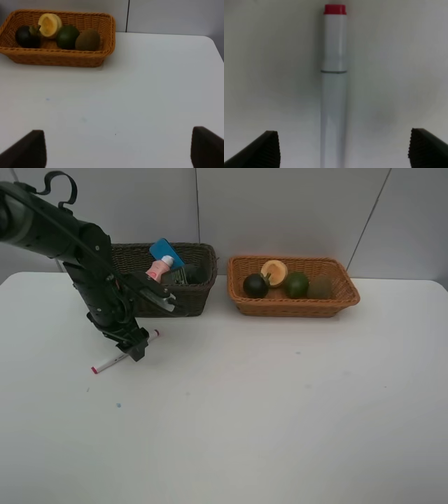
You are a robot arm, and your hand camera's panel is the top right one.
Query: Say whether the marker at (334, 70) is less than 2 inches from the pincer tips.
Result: yes
